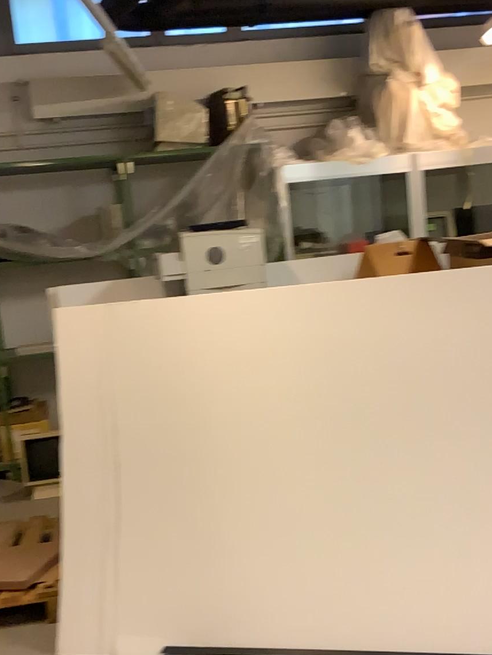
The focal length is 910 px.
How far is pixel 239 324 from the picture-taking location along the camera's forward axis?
3498 millimetres

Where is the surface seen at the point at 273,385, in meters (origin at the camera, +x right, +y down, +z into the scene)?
(0.10, 0.22, 3.45)

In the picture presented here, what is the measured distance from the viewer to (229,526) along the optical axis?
347 cm

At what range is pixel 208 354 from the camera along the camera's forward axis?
3.54m

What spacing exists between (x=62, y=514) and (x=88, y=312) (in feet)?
2.67

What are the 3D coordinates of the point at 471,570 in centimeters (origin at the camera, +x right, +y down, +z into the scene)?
(80, 86, 317)

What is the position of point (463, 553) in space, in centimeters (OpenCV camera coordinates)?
(77, 80, 318)

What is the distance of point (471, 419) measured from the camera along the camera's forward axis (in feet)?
10.5

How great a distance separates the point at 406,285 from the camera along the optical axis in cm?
329

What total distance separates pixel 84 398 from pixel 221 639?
1092mm

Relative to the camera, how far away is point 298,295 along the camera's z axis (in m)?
3.43

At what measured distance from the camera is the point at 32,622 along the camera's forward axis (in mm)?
3903

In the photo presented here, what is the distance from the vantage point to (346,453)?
3.35 meters

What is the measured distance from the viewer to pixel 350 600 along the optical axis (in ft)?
10.8
